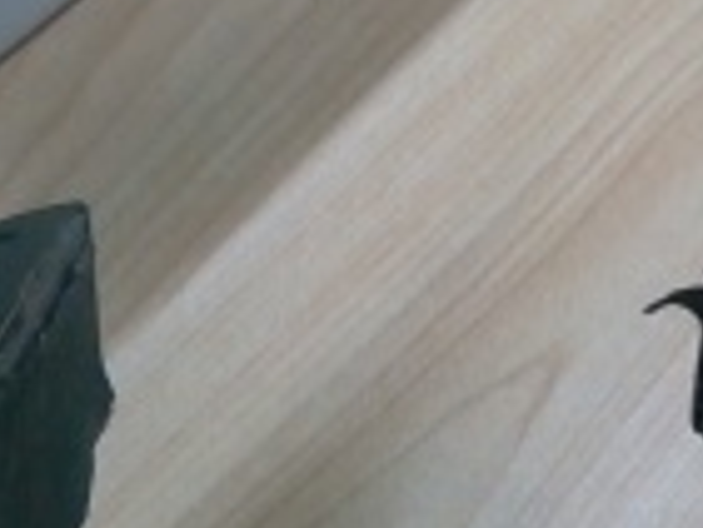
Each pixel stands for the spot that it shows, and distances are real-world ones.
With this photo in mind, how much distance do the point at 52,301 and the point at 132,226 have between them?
75 mm

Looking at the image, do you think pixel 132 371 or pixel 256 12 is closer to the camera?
pixel 132 371

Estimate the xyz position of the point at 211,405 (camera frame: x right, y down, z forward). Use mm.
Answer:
(-20, 21, 156)

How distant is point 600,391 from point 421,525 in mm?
35

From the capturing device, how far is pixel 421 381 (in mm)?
162

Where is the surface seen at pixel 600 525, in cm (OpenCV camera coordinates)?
(3.7, 3.9, 15.9)

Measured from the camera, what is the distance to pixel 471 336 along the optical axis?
0.166 m

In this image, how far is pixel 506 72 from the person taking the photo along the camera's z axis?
0.183 m

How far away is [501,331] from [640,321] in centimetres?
2.3

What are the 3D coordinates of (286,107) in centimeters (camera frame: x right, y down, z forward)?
(-1.0, -2.5, 17.4)

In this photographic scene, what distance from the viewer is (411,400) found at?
0.161 m

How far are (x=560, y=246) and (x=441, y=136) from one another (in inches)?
1.03

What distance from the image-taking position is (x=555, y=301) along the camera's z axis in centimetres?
17.0

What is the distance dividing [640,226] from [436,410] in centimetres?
4.7

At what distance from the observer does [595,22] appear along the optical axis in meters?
0.189

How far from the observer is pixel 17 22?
0.160 m

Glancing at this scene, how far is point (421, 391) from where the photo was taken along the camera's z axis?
0.162 metres

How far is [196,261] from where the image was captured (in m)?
0.163

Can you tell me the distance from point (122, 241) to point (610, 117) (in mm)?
83
